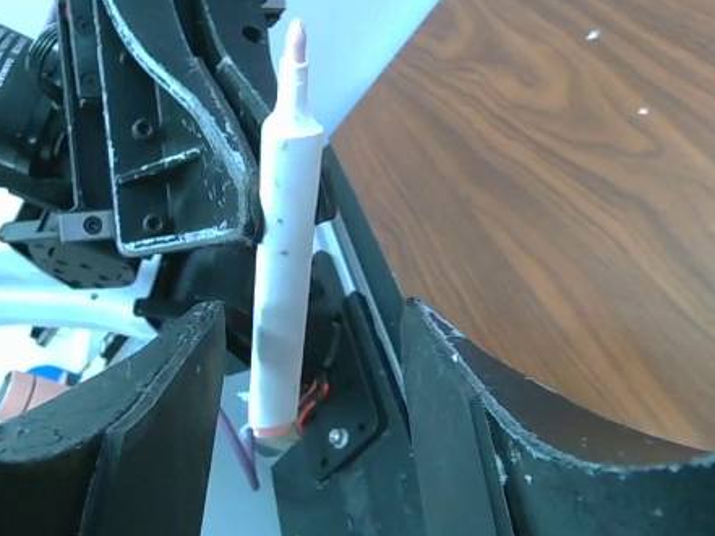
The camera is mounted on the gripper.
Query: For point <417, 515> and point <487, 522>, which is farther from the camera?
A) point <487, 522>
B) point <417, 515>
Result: B
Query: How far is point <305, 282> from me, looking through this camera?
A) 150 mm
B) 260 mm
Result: A
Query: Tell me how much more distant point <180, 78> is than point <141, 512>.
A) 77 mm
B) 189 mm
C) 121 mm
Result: A
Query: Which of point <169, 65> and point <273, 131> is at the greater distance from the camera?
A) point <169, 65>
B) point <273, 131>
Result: A
